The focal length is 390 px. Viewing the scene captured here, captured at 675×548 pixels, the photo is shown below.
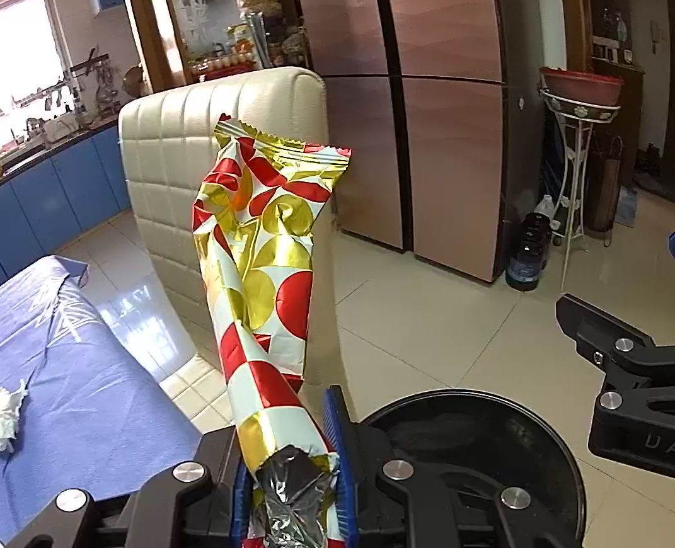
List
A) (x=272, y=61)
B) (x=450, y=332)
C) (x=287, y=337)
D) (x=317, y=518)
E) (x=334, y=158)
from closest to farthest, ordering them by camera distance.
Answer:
1. (x=317, y=518)
2. (x=287, y=337)
3. (x=334, y=158)
4. (x=450, y=332)
5. (x=272, y=61)

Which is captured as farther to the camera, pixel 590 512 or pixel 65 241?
pixel 65 241

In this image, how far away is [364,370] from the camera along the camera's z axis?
4.075 feet

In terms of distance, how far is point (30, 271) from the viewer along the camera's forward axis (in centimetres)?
50.8

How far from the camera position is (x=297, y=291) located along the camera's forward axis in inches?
5.42

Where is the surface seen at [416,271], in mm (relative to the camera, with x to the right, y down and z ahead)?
(341, -12, 1655)

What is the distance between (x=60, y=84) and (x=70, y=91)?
0.115 metres

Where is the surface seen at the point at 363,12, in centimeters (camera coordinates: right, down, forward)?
(12.4, -97.1, 120.0)

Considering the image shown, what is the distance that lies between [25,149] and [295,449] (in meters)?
3.598

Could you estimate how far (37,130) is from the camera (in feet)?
7.843

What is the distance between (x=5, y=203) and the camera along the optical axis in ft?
6.849

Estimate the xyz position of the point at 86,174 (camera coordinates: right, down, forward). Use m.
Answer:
(-1.968, -0.842, 2.556)

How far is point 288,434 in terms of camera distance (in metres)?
0.078

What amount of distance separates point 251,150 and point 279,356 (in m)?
0.097

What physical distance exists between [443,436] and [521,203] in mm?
1380

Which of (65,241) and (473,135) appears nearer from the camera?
(473,135)

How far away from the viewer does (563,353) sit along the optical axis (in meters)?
1.171

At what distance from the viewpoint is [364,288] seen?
5.251ft

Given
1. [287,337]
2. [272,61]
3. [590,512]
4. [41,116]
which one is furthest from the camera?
[41,116]

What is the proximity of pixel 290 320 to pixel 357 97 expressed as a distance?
4.944 feet

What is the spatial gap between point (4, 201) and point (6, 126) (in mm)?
743

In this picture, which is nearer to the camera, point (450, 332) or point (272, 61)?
point (450, 332)

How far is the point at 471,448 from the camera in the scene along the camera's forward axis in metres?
0.355
